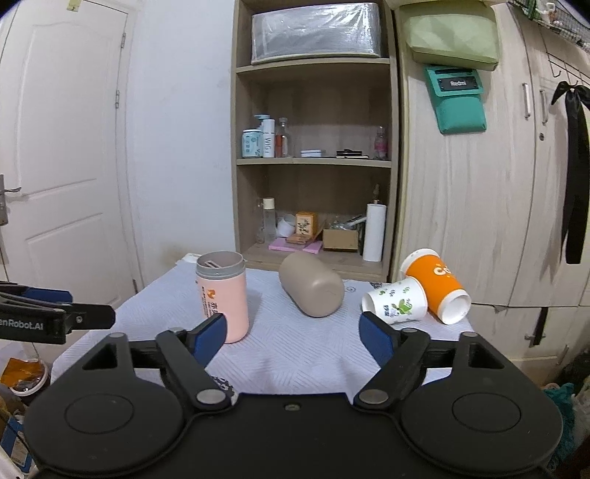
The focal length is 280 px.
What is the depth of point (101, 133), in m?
1.043
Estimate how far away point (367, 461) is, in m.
0.037
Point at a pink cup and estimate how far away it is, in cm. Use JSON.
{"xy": [220, 270], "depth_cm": 30.5}
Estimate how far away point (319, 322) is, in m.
0.399
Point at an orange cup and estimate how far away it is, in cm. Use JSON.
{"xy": [449, 301], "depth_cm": 35.7}
